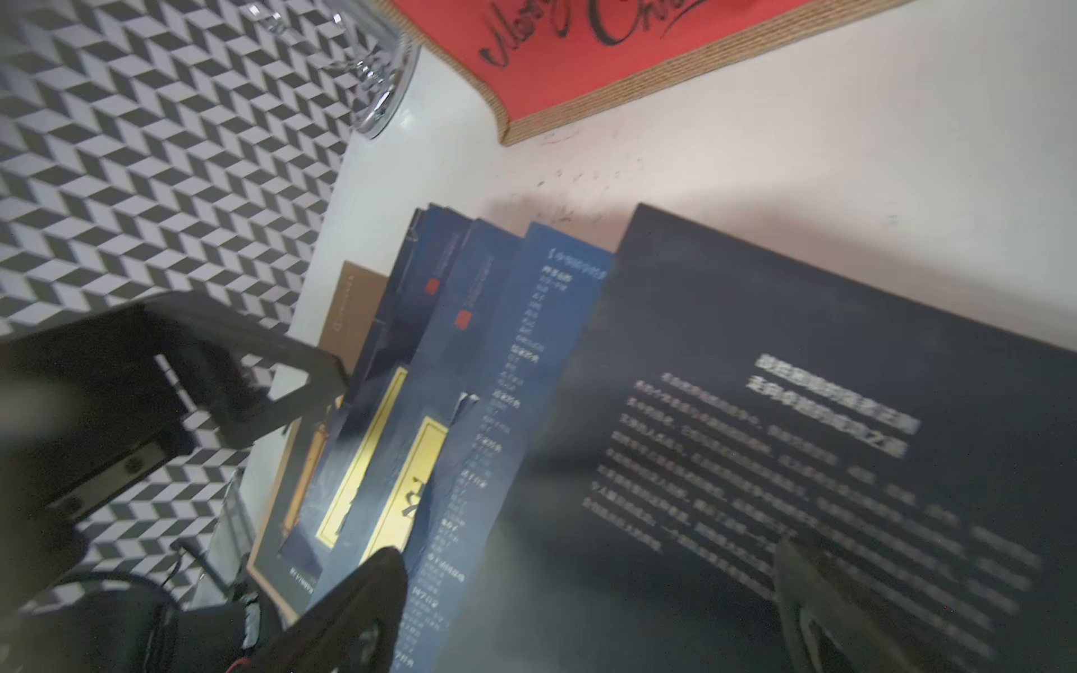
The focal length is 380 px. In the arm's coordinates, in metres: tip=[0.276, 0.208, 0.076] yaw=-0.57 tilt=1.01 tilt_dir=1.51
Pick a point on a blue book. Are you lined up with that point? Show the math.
Blue book: pixel (435, 393)
Where the gripper would land if lowered straight down: (602, 552)
Gap right in the image ≈ -0.066 m
Gap up in the image ≈ 0.051 m
Image right, in the arm's axes = (cos(yaw), sin(yaw)) = (cos(-0.57), sin(-0.57)) = (0.842, -0.540)
Image up, in the arm's axes = (-sin(yaw), cos(yaw)) = (0.540, 0.842)
Move = gap right × image right + gap up × image up = -0.066 × (0.842, -0.540) + 0.051 × (0.540, 0.842) = (-0.028, 0.079) m
Goal = tip + move = (0.276, 0.208) + (-0.028, 0.079) = (0.248, 0.287) m
Distance to move = √((-0.028)² + 0.079²) = 0.084 m
Lined up (within 0.02 m)? 0.084 ≥ 0.02, so no
